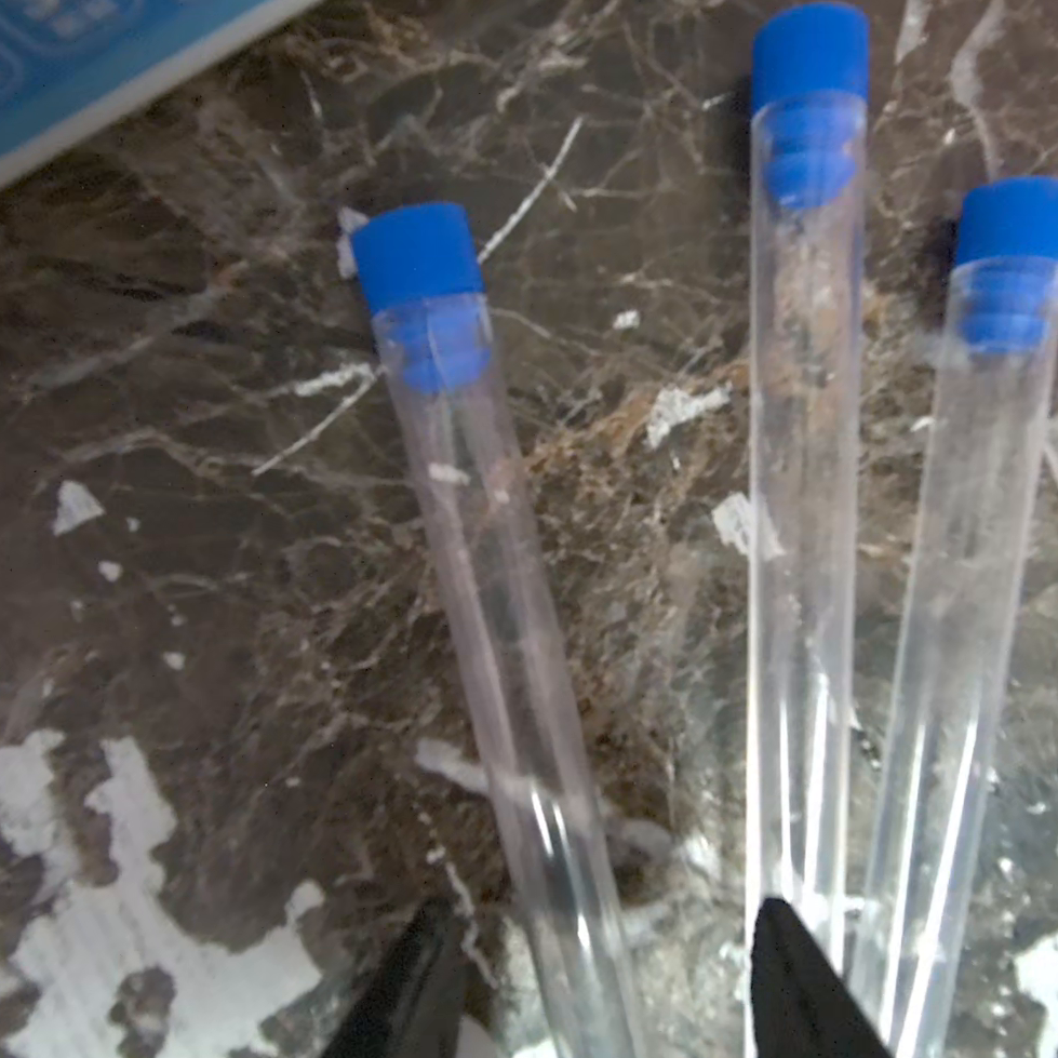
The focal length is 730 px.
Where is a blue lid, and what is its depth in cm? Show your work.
Pixel: (812, 41)
Endpoints: (752, 63), (867, 47)
Apparent span = sqrt((867 - 752)^2 + (63 - 47)^2) = 116 px
Physical span ≈ 1.5 cm
Distance from the camera = focal length * physical span / apparent span = 730 * 1.5 / 116 = 9.4 cm
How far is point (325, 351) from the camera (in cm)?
10.3
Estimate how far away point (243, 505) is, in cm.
10.4
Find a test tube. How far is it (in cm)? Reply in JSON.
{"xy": [415, 252], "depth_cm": 9.2}
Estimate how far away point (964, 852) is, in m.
0.119
